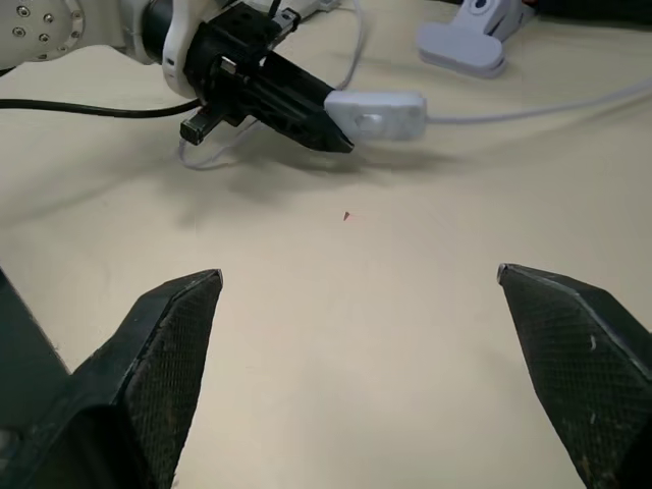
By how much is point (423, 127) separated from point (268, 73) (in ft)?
0.32

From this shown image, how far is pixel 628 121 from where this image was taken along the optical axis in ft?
0.80

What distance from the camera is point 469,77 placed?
30.0 centimetres

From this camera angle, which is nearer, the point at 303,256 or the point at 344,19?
the point at 303,256

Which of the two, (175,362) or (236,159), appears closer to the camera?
(175,362)

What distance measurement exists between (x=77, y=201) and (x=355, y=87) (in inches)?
9.06

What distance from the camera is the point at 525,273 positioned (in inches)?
3.66

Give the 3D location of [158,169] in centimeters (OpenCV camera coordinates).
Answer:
(-12.3, -5.7, 30.4)

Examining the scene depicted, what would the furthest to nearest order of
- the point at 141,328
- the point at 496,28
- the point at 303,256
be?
the point at 496,28
the point at 303,256
the point at 141,328

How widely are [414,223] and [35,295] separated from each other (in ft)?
0.78

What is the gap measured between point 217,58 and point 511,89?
0.660 feet

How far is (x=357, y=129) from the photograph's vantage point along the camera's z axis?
24.1 cm

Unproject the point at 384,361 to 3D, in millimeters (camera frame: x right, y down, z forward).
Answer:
(29, 54, 185)

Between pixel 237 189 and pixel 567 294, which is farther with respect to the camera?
pixel 237 189

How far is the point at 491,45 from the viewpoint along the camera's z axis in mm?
292

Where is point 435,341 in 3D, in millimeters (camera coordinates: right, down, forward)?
(53, 45, 185)

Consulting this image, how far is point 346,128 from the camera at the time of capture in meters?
0.24

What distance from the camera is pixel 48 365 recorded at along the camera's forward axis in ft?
0.71

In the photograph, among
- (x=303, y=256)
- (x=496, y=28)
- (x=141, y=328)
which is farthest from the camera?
(x=496, y=28)

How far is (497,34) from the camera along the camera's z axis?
0.31 m

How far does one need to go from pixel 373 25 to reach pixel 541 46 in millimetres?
144

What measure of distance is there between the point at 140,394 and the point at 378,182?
210mm

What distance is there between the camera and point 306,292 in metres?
0.21
